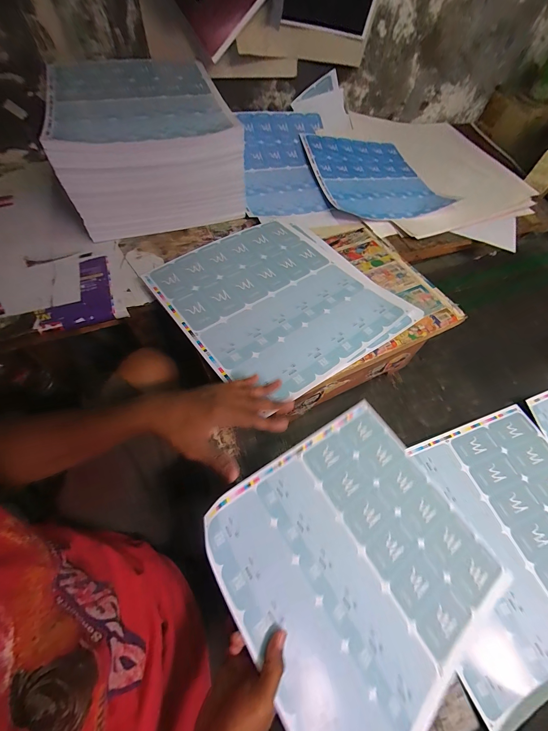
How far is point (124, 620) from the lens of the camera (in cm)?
35.0

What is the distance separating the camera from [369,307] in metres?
0.543

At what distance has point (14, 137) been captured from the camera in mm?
835

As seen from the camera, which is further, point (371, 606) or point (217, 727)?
point (371, 606)

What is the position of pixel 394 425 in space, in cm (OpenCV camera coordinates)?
(24.5, 12.1, 58.7)

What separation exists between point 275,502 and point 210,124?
0.743 meters

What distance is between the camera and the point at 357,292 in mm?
568

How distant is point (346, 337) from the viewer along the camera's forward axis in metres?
0.510

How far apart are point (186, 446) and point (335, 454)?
0.278 m

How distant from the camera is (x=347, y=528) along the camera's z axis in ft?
1.478

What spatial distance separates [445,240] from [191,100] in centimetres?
70.2

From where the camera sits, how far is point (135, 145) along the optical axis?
1.785 ft

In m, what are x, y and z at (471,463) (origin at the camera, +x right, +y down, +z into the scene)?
(0.382, 0.190, 0.559)

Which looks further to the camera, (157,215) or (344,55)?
(344,55)

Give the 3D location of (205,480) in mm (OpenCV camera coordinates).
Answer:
(-129, 217, 548)

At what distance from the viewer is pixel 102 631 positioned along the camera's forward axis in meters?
0.307

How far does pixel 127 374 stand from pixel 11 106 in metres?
0.882

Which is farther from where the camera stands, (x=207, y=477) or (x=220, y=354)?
(x=207, y=477)

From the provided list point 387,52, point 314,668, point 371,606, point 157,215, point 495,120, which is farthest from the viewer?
point 495,120

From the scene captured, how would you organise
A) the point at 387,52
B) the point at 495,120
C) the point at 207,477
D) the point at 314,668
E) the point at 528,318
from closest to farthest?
the point at 314,668, the point at 207,477, the point at 528,318, the point at 387,52, the point at 495,120

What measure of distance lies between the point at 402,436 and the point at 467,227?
0.592 meters

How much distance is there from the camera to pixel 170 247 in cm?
68.4

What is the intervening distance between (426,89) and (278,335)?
1.134m
